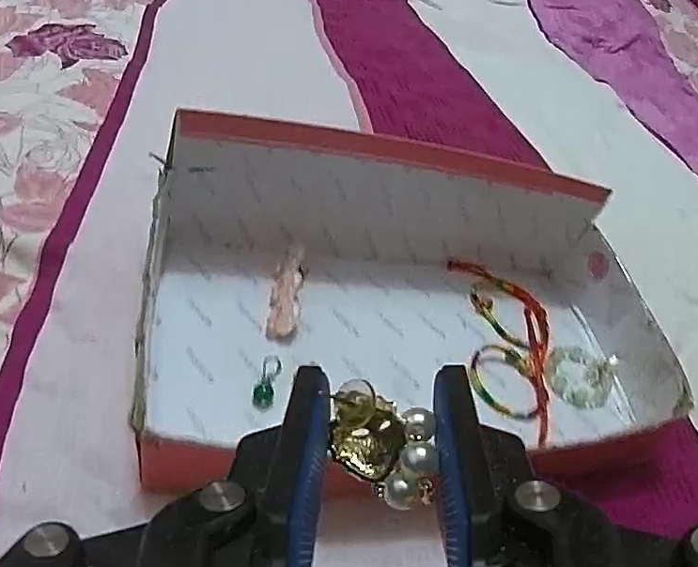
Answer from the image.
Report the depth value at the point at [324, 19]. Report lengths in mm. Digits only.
691
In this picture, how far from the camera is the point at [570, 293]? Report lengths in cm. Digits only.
38.1
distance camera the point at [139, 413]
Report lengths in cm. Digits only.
19.2
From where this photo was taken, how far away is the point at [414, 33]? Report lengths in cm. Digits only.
74.8
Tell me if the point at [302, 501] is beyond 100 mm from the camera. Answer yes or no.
no
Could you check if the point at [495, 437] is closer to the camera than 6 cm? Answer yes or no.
no
